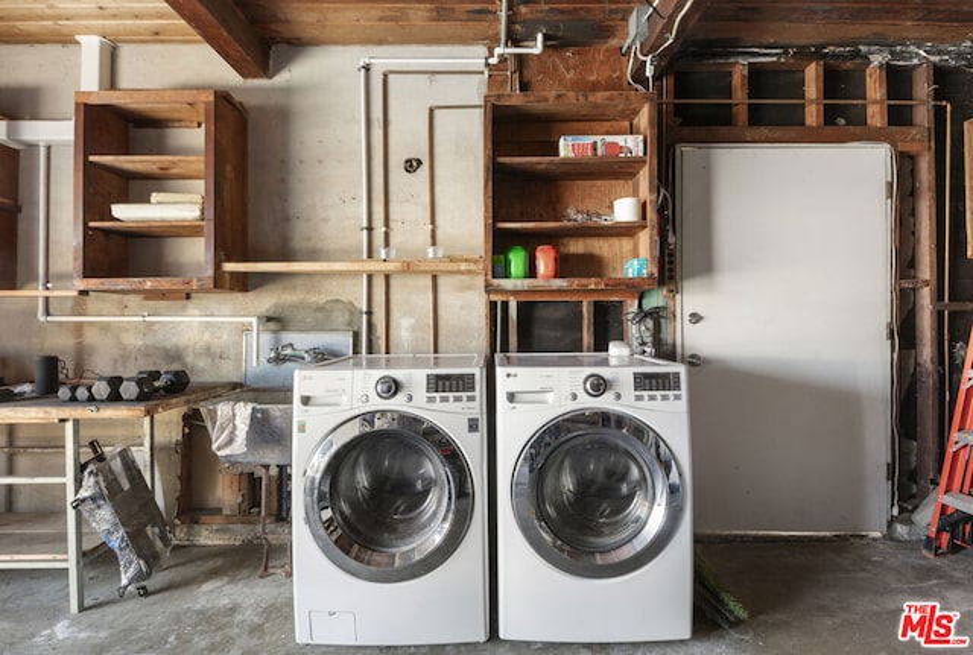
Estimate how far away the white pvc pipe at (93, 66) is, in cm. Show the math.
Opposite edges: (94, 34), (94, 91)
Actual size ≈ 28.6 cm
Apparent size = 91 − 34 = 57 px
Focal length ≈ 470 px
Depth = focal length × actual size ÷ apparent size = 470 × 28.6 ÷ 57 = 235.8 cm
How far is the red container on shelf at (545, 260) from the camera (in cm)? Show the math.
Opposite edges: (546, 244), (546, 280)
Actual size ≈ 16.4 cm
Apparent size = 280 − 244 = 36 px
Depth = focal length × actual size ÷ apparent size = 470 × 16.4 ÷ 36 = 214.1 cm
